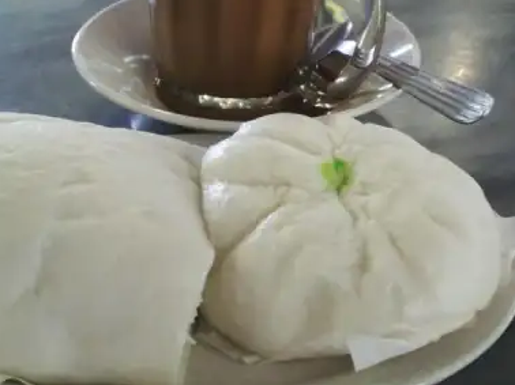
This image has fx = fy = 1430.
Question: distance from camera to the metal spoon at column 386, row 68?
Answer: approximately 0.579 m

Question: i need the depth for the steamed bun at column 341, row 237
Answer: approximately 0.426 m

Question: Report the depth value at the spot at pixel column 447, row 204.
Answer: approximately 0.439 m

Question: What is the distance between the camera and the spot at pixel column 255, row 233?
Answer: approximately 0.427 m

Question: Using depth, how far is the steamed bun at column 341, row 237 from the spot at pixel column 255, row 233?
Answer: approximately 0.026 m

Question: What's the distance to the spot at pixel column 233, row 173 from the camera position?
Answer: approximately 0.444 m

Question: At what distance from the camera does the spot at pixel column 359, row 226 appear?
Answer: approximately 0.430 m

